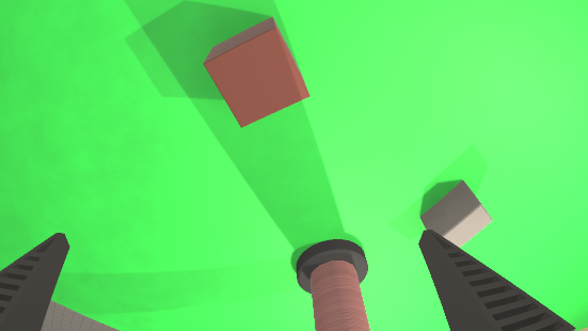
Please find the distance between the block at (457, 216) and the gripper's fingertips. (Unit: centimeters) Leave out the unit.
32.6
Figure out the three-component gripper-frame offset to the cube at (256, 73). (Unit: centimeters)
1.0 to the right, then 0.2 up, then 16.7 forward
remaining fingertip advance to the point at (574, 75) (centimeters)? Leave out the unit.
20.6
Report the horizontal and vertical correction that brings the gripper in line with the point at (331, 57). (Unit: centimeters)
7.7 to the right, then 0.3 up
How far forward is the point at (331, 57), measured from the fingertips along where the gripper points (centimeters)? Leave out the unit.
22.1
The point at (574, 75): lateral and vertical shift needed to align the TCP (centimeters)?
38.5 to the right, then 2.3 up
